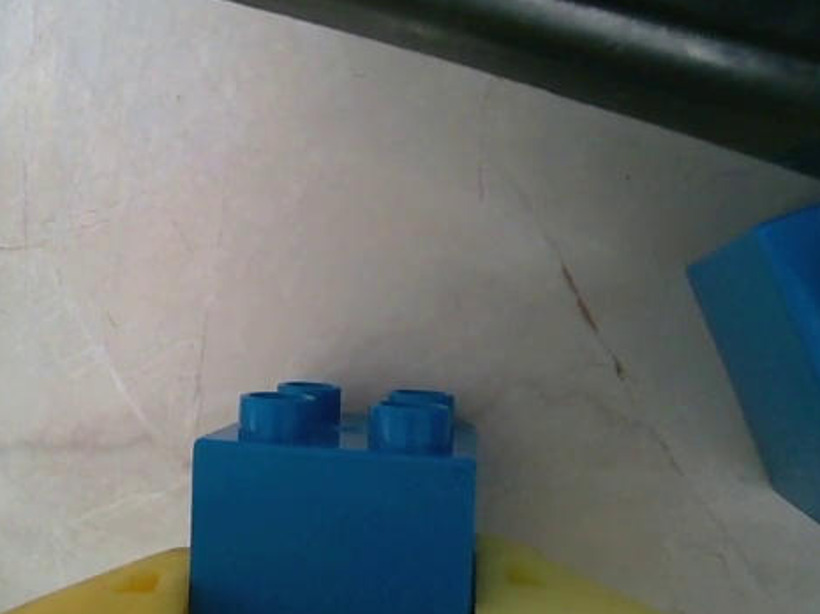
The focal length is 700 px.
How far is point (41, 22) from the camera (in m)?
0.131
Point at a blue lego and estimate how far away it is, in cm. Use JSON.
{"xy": [334, 519], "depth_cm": 7.3}
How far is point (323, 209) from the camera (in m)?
0.111
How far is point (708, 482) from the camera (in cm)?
9.2
